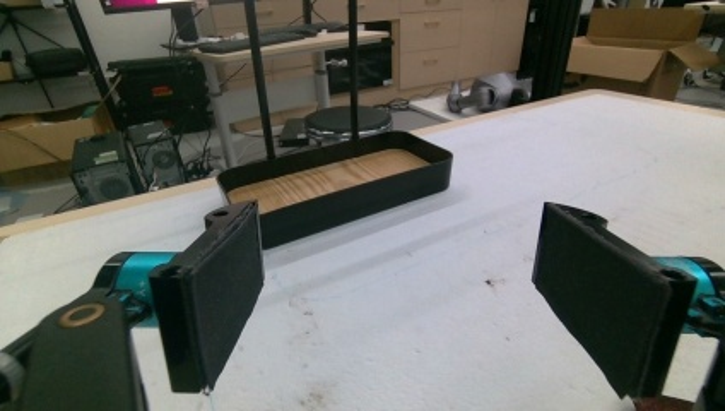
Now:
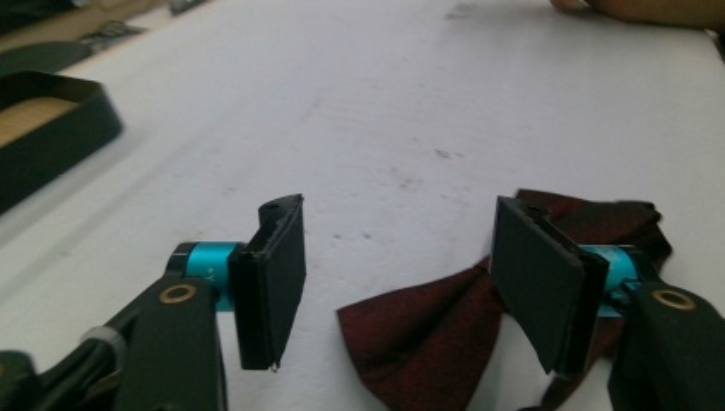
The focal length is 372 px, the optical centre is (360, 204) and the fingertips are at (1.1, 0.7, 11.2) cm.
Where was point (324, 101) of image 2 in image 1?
[621, 219]
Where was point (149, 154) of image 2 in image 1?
[464, 211]
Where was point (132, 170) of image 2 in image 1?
[451, 217]
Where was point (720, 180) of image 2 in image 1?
out of view
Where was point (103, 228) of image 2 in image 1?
[432, 248]
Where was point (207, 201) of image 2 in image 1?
[509, 258]
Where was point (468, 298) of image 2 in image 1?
out of view
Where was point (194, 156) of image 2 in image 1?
[499, 223]
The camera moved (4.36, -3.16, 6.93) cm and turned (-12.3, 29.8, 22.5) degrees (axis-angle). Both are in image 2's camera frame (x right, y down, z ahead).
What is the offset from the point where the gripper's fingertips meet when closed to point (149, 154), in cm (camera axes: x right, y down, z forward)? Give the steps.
In image 1: (464, 211)
Lens distortion: small
Corrected for the turn = (464, 211) rotated by (12.3, -29.8, -22.5) degrees = (249, 128)
Shift in x = 249 - 149 = 100 px
Pixels from centre = 249 - 360 = -111 px
Depth = (focal length * move right - pixels from centre * move ahead) / shift = (372 * 4.36 - (-111) * 6.93) / 100 = (1621.92 - (-769.23)) / 100 = 2391.15 / 100 = 23.9 cm
Right of the camera = (x - centre x) * depth / focal length = (149 - 360) * 23.9 / 372 = -13.6 cm
Down from the camera = (y - centre y) * depth / focal length = (154 - 204) * 23.9 / 372 = -3.2 cm
Offset = (right, down, depth) - fingertips = (-13.6, -3.2, 23.9) - (1.1, 0.7, 11.2) = (-14.7, -3.9, 12.7) cm
Between the fingers? no
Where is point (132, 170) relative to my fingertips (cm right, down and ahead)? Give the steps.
In image 1: (451, 217)
Lens distortion: small
Corrected for the turn = (451, 217) rotated by (12.3, -29.8, -22.5) degrees = (239, 138)
Shift in x = 239 - 132 = 107 px
Pixels from centre = 239 - 360 = -121 px
Depth = (focal length * move right - pixels from centre * move ahead) / shift = (372 * 4.36 - (-121) * 6.93) / 107 = (1621.92 - (-838.53)) / 107 = 2460.45 / 107 = 23.0 cm
Right of the camera ~ -14.3 cm
Down from the camera ~ -2.1 cm
Offset = (right, down, depth) - fingertips = (-14.3, -2.1, 23.0) - (1.1, 0.7, 11.2) = (-15.4, -2.8, 11.8) cm
Between the fingers? no
